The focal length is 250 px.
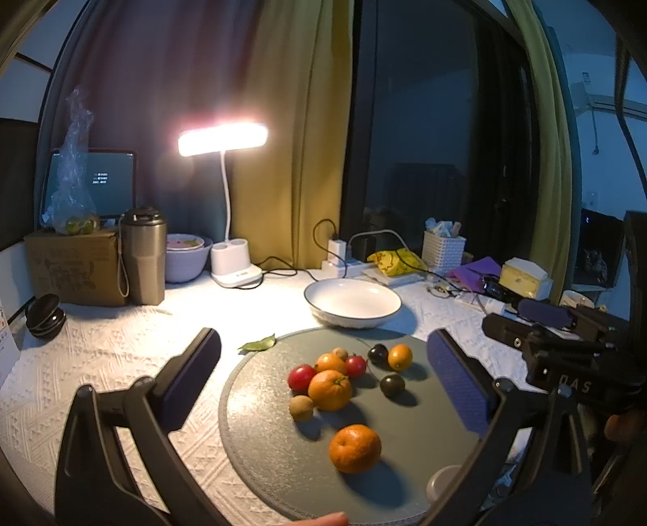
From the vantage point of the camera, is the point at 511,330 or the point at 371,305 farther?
the point at 371,305

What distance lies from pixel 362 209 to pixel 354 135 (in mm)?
217

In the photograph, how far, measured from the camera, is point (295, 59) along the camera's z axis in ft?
1.321

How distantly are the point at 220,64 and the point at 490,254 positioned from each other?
4.253 feet

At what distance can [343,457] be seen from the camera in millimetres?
147

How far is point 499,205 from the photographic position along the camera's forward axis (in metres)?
0.918

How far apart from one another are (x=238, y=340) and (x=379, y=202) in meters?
0.599

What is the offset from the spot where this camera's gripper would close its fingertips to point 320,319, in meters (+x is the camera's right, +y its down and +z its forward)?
(-0.003, 0.065, 0.287)

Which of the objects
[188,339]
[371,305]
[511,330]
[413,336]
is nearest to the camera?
[511,330]

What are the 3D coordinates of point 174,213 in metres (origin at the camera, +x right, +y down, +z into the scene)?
(-0.368, -0.118, 0.531)

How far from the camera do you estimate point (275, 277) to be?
1.905 ft

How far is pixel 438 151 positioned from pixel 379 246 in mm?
504

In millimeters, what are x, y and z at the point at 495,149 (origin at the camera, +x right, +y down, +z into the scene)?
(845, -543, 890)

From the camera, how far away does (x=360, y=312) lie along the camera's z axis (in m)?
0.433

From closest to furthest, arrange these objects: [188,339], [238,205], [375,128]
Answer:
[188,339], [238,205], [375,128]

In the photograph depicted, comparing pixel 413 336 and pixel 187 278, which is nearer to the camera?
pixel 413 336

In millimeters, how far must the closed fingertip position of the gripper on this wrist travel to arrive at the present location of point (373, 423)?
162

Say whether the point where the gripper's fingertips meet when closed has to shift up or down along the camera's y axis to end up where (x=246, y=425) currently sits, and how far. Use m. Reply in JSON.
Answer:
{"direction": "down", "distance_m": 0.124}

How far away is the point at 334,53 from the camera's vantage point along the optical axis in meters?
0.434

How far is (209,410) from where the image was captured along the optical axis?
0.203 meters

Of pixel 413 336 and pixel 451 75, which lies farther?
pixel 451 75

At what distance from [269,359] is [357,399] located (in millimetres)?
123

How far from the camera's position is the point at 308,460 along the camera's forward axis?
0.165 meters

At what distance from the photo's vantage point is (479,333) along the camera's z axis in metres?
0.376

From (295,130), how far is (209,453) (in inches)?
22.94

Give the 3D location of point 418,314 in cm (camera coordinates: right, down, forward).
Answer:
(18.9, 10.4, 44.8)

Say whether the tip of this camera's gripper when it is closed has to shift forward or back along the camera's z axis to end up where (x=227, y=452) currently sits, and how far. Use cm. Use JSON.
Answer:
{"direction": "forward", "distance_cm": 2.8}
